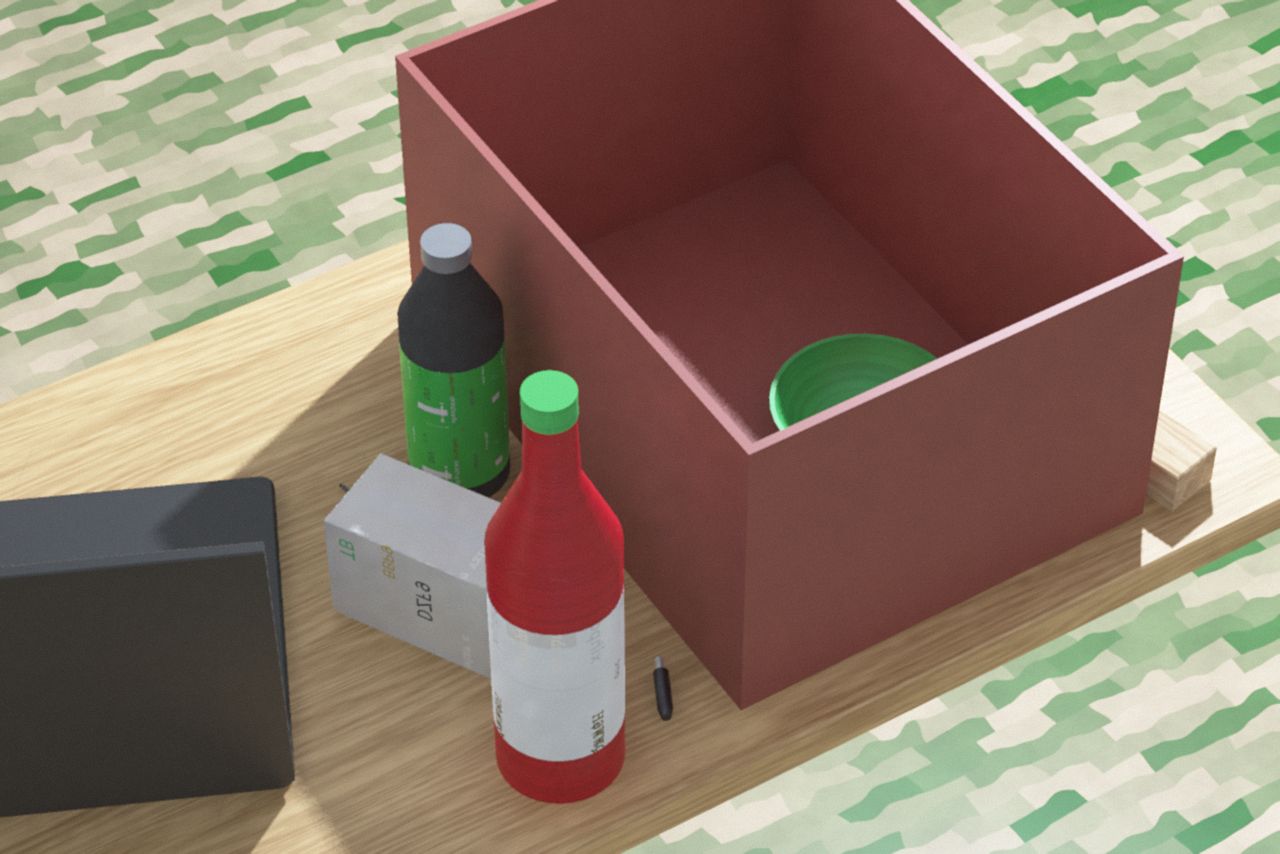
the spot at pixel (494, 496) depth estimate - 2.06 m.
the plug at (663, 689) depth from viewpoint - 1.93 m.
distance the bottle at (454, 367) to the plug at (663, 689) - 0.23 m.
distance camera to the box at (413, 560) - 1.91 m.
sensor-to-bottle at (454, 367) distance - 1.96 m.
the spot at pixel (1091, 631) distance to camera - 2.96 m.
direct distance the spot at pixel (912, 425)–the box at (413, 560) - 0.30 m.
